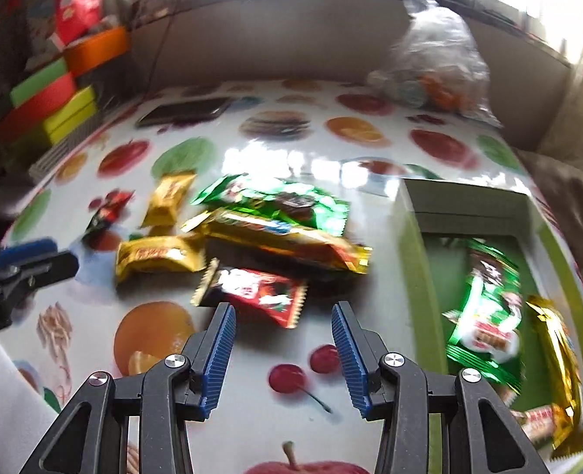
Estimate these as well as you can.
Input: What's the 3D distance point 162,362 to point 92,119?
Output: 59.8 cm
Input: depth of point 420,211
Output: 20.8 cm
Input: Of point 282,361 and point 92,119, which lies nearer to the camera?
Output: point 282,361
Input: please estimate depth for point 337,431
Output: 11.4 cm
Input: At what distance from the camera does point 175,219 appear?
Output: 20.8 cm
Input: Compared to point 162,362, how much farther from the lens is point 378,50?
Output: 34.6 cm
